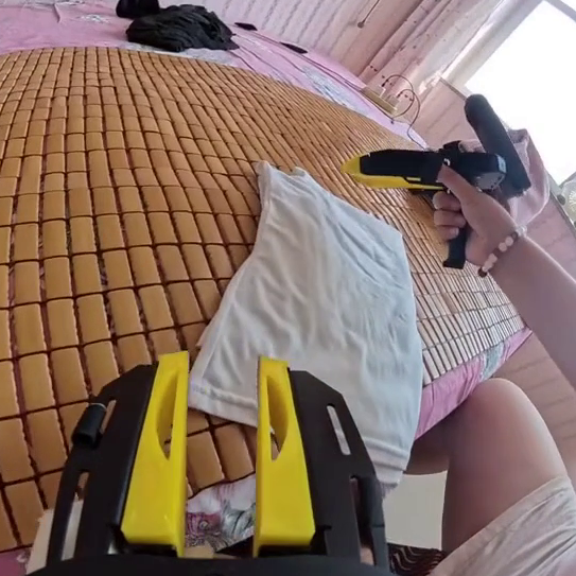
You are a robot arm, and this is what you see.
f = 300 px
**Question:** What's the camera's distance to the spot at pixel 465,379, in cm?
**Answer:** 40.3 centimeters

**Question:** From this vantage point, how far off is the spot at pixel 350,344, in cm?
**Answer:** 27.1 centimeters

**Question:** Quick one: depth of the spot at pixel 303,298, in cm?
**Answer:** 26.6 centimeters

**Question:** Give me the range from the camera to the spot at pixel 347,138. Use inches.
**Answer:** 26.2 inches

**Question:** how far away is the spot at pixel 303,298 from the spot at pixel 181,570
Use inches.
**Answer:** 9.3 inches

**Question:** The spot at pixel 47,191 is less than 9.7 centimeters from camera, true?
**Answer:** Nope

